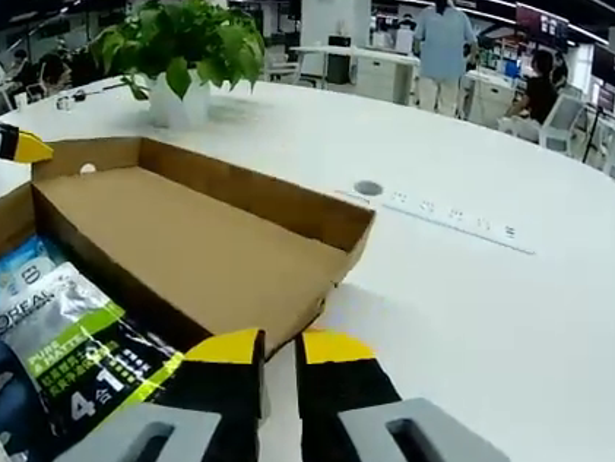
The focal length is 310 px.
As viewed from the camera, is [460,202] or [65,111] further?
[65,111]

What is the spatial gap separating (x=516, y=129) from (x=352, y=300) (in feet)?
8.022

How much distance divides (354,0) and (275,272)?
18.705 ft

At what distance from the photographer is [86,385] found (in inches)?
4.35

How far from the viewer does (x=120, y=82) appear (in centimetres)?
114.7

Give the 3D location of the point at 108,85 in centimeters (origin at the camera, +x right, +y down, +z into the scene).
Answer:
(-93.7, -67.3, 111.9)

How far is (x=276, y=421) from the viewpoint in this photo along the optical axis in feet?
0.566

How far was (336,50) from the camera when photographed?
293.4 cm

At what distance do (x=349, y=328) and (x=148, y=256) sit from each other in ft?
0.525

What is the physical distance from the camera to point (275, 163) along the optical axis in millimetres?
471

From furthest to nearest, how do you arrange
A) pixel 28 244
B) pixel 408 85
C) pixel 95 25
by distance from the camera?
pixel 95 25, pixel 408 85, pixel 28 244

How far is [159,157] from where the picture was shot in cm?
31.3

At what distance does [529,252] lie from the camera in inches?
12.66

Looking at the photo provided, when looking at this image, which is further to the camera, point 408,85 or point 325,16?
point 325,16

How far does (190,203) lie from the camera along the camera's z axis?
0.265 metres

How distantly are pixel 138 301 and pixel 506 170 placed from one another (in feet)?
2.095

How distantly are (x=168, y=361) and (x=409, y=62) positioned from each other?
3123 mm

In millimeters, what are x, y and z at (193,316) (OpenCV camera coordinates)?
(-54, 43, 138)

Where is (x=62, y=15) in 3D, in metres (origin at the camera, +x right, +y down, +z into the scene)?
(-4.759, -4.107, 3.427)

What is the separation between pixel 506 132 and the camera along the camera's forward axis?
6.713 feet

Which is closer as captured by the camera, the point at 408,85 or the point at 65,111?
the point at 65,111

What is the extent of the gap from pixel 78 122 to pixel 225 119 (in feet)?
1.494

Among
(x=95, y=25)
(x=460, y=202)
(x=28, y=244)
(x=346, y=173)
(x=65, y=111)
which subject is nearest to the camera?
(x=28, y=244)
